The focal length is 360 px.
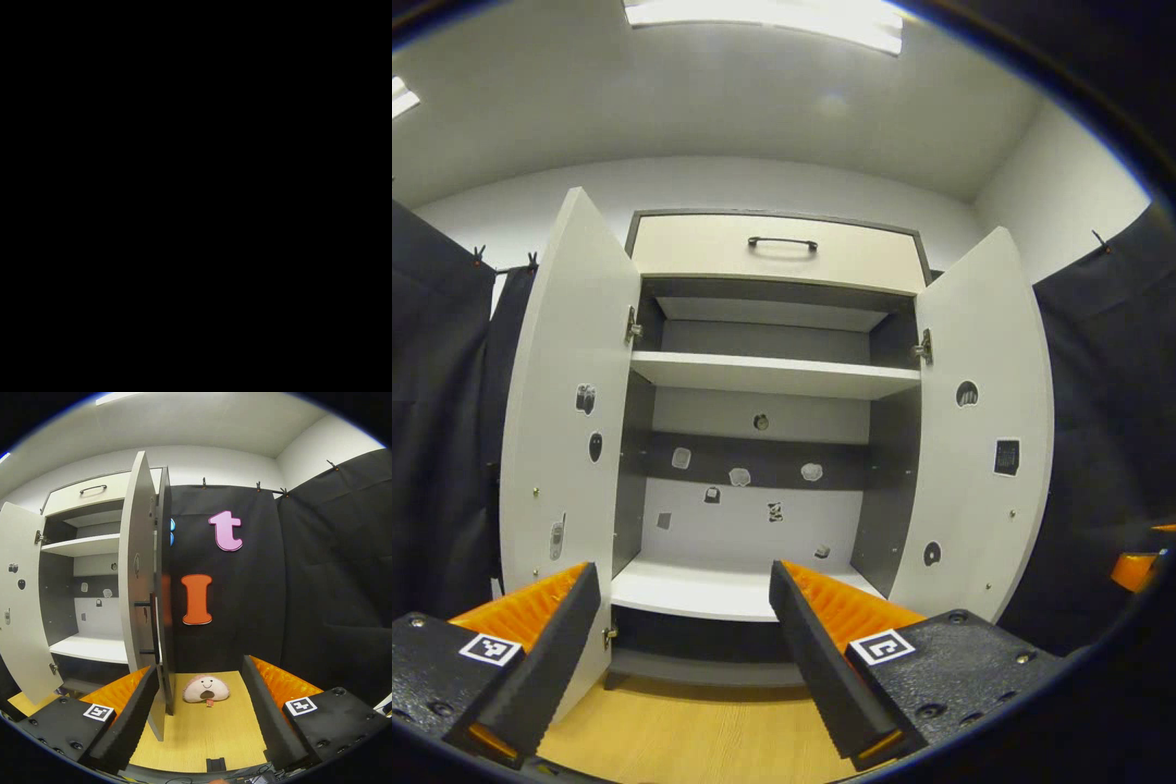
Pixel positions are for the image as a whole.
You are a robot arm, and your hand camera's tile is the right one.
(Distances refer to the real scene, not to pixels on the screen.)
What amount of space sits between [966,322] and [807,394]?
0.128 m

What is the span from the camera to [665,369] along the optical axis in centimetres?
17.8

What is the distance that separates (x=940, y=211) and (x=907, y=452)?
0.682 metres

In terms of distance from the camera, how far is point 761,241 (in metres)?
0.178

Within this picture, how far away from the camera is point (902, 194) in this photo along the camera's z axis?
0.591 meters

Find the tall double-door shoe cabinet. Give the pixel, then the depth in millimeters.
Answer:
[771,436], 236 millimeters

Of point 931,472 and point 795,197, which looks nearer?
point 931,472

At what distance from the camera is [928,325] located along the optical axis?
0.550 ft

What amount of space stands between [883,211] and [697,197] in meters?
0.355

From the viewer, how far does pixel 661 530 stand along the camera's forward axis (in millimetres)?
214

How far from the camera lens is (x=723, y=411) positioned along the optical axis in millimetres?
233

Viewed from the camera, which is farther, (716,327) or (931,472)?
(716,327)

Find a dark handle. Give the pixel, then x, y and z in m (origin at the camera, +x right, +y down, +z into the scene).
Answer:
(783, 240), at (0.004, -0.093, 0.175)

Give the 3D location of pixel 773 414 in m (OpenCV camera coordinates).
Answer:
(-0.007, 0.017, 0.237)

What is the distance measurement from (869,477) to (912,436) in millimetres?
66

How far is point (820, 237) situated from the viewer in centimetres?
18.1

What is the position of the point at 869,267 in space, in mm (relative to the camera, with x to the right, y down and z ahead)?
(51, -76, 179)

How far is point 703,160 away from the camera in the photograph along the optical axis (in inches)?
22.57
